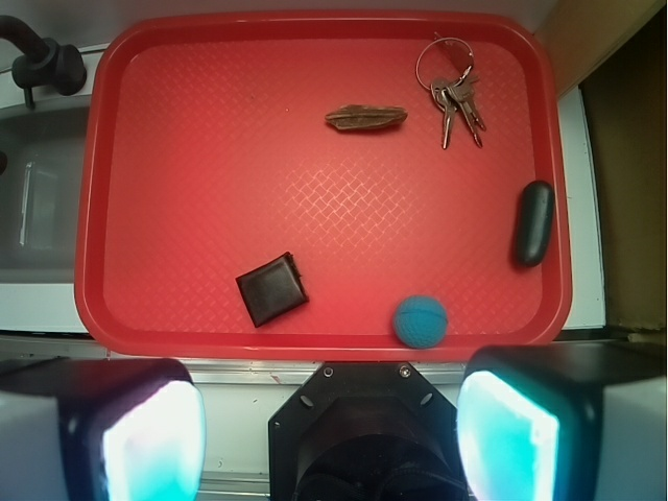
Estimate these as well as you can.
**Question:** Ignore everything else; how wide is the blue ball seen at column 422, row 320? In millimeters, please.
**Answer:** Around 41 mm, I'd say.

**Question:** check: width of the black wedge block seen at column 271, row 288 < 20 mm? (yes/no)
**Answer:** no

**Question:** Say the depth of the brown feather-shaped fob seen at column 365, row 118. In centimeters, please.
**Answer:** That's 29.7 cm.

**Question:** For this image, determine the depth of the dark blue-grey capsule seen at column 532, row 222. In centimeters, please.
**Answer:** 27.4 cm or so.

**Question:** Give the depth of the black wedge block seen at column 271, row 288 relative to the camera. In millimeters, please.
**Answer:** Approximately 278 mm.

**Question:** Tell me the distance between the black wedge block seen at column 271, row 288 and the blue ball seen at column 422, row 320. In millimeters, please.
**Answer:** Straight line: 120 mm.

